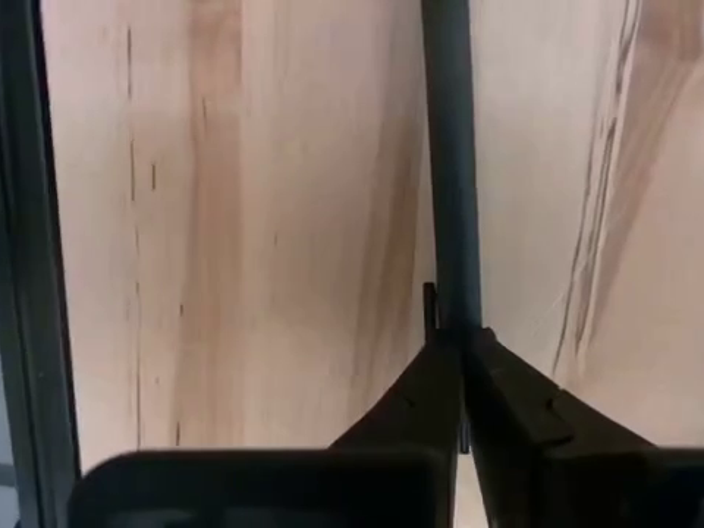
[INFO] the thin black pen located at (451, 162) horizontal offset from tool tip: 0.005 m to the left.
[INFO] the thin black pen located at (451, 162) depth (from camera): 0.097 m.
[INFO] Fingers up or down in cam image for the thin black pen located at (451, 162): Up.
